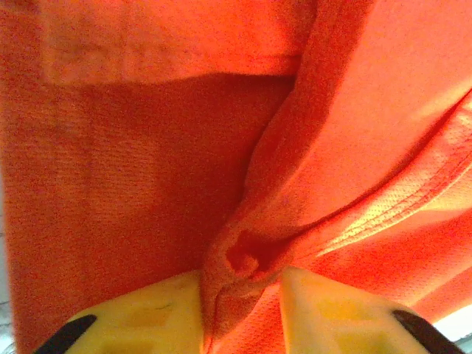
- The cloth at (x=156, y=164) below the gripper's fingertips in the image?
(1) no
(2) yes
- (1) no
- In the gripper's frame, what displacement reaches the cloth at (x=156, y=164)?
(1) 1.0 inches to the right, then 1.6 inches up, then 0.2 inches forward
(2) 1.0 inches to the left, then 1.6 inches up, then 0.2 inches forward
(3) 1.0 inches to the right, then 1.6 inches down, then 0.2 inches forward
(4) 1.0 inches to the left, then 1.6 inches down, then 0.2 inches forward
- (2) 1.0 inches to the left, then 1.6 inches up, then 0.2 inches forward
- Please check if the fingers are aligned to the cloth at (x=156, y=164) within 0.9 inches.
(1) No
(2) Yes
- (1) No
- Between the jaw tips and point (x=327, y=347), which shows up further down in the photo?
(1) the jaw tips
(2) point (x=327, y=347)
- (2) point (x=327, y=347)
